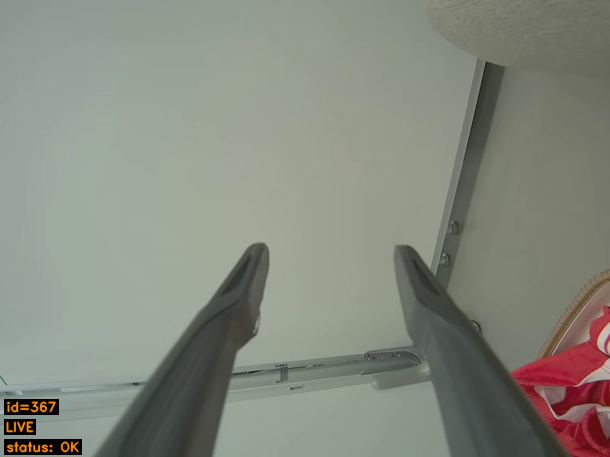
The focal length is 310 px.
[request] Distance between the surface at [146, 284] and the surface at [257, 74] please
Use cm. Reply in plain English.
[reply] From the surface at [146, 284] to the surface at [257, 74] it is 51.6 centimetres.
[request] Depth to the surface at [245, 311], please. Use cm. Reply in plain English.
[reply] In camera coordinates, the surface at [245, 311] has a depth of 8.7 centimetres.
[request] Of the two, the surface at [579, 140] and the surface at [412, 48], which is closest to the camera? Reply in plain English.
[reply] Looking at the surface at [579, 140] and the surface at [412, 48], the camera sits closer to the surface at [579, 140].
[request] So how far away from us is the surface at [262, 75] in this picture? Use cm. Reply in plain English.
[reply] In this image, the depth of the surface at [262, 75] is roughly 56.0 centimetres.
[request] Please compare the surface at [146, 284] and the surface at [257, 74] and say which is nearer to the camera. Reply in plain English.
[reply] Measured from the camera, the closer of the surface at [146, 284] and the surface at [257, 74] is the surface at [257, 74].
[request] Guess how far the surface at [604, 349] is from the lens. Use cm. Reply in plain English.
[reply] The depth at the surface at [604, 349] is 30.3 centimetres.
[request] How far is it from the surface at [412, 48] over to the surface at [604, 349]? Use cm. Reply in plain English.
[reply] distance from the surface at [412, 48] to the surface at [604, 349] is roughly 53.9 centimetres
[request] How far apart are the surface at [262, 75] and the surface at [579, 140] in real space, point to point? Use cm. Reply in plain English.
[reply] Measured point to point, the surface at [262, 75] and the surface at [579, 140] are 53.5 centimetres apart.
